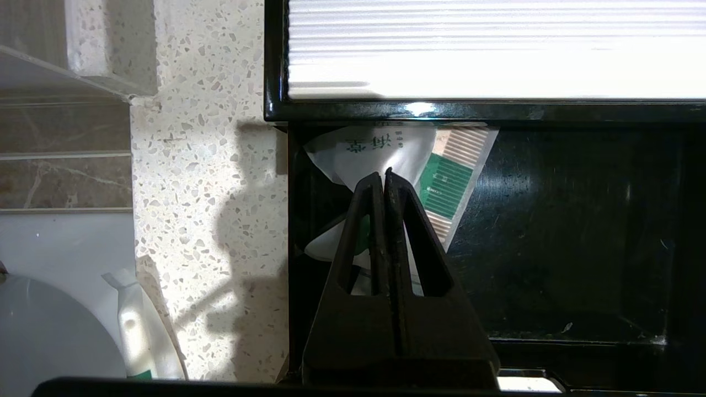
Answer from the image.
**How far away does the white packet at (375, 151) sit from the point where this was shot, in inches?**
6.7 in.

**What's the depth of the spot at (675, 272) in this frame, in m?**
Roughly 0.185 m.

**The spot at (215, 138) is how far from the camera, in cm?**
Roughly 20.9 cm from the viewpoint.

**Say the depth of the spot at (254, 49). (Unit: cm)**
That's 20.6 cm.

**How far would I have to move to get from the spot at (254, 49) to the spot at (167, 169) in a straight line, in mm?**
It's about 86 mm.

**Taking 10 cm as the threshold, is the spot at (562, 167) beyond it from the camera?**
Yes.

